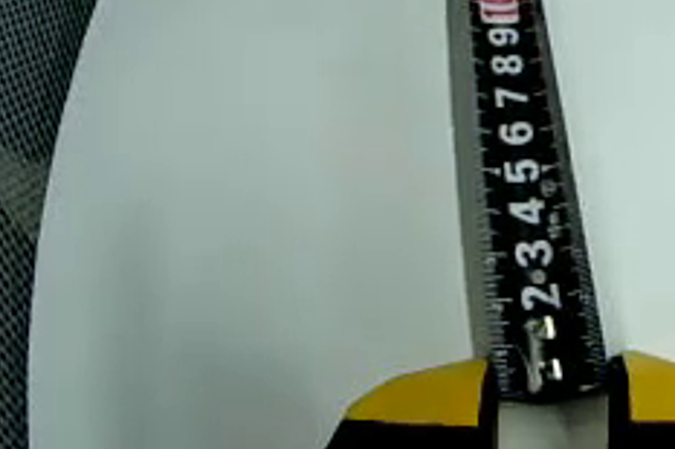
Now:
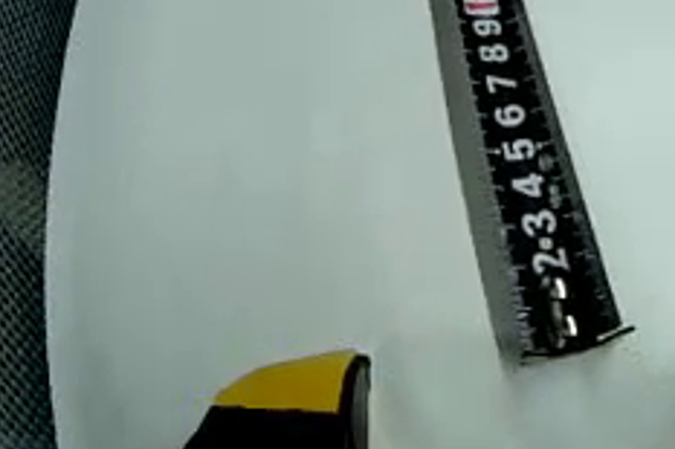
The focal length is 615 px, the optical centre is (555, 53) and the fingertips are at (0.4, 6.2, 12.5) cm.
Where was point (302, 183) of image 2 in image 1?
[303, 197]
